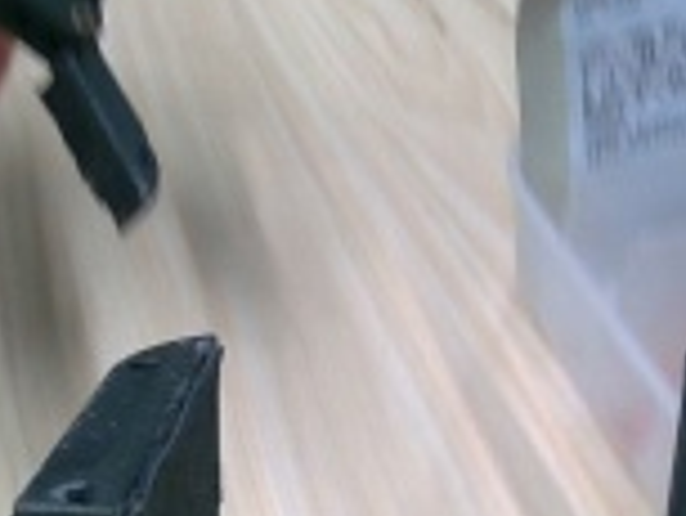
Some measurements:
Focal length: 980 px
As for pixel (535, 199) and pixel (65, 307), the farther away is pixel (65, 307).
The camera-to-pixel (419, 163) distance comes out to 33.0 centimeters.
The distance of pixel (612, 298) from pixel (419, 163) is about 11.4 centimeters.
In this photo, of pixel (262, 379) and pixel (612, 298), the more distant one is pixel (262, 379).
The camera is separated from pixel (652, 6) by 24.1 centimeters.
